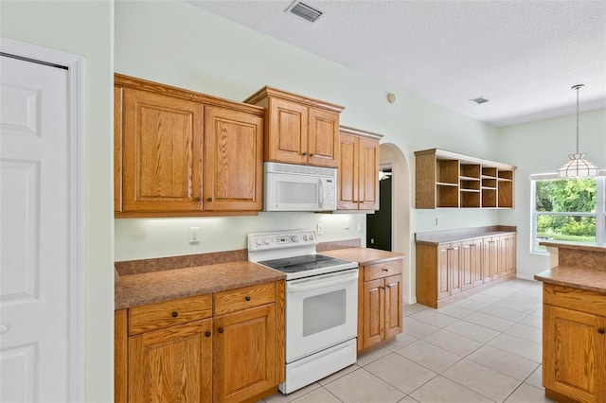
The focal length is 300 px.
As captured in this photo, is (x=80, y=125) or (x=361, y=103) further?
(x=361, y=103)

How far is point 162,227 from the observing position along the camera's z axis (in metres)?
2.33

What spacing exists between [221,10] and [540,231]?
6.44 meters

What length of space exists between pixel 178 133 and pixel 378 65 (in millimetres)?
2519

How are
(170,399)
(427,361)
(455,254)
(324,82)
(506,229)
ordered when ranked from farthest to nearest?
(506,229), (455,254), (324,82), (427,361), (170,399)

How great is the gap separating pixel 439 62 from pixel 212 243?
124 inches

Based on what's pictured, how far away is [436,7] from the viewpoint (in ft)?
7.96

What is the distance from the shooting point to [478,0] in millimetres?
2344

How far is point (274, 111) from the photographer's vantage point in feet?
7.99

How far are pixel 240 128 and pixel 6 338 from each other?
5.81 ft

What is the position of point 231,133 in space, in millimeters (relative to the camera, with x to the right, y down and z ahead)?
(-557, -527, 2312)

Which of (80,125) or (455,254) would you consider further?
(455,254)

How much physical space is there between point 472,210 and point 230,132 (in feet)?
16.4

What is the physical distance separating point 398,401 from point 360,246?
5.67ft

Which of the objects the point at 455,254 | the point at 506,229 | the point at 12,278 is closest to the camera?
the point at 12,278

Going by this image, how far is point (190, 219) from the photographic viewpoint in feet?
8.02

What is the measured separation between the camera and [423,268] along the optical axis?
4.28 metres

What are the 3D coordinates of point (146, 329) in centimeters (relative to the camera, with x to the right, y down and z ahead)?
(-89, 73, 168)

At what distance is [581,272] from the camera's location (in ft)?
7.68

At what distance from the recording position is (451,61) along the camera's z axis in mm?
3367

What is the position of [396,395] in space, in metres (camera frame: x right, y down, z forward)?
(0.71, 1.49, 2.27)

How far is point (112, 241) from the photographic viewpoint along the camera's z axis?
145 cm
